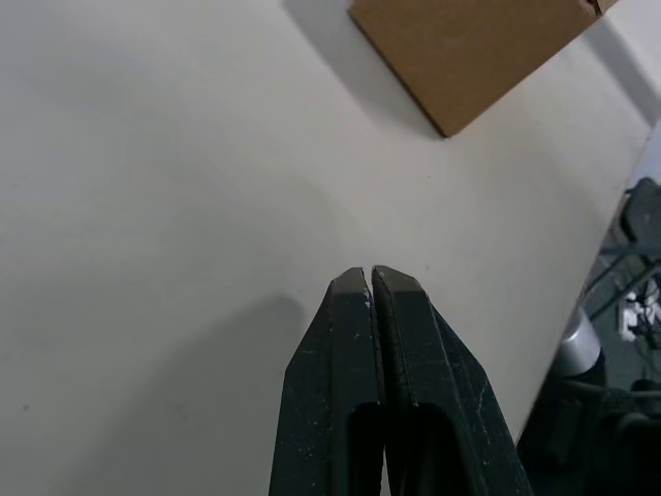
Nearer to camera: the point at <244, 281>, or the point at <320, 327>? The point at <320, 327>
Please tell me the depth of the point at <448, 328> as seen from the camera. 72 mm
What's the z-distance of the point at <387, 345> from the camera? 69 mm
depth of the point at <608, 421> 265 mm
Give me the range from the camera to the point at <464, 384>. 62 mm
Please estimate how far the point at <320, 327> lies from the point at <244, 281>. 36 mm
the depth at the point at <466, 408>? 58 mm
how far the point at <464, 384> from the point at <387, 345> 14 mm
